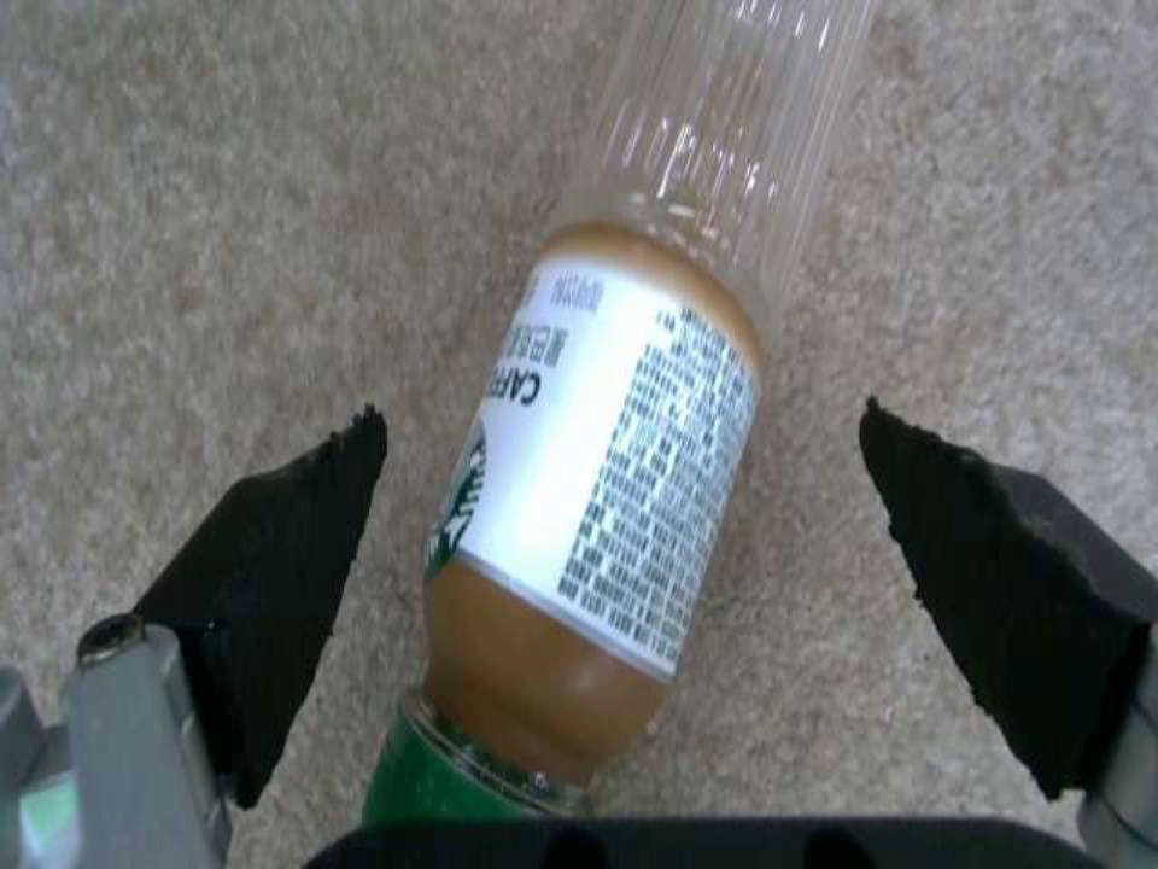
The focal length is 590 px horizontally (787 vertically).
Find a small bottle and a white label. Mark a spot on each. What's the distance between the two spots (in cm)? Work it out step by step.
Small bottle: pixel (568, 553), depth ~ 9.7 cm
White label: pixel (608, 432), depth ~ 9.9 cm
Difference across the image ~ 1.6 cm
Depth difference = 9.9 - 9.7 = 0.2 cm
Straight-line distance = sqrt(difference across the image**2 + depth difference**2) = sqrt(1.6**2 + 0.2**2) = 1.6 cm
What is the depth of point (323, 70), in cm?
18.3
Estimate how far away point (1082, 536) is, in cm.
8.0
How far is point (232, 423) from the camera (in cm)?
16.1
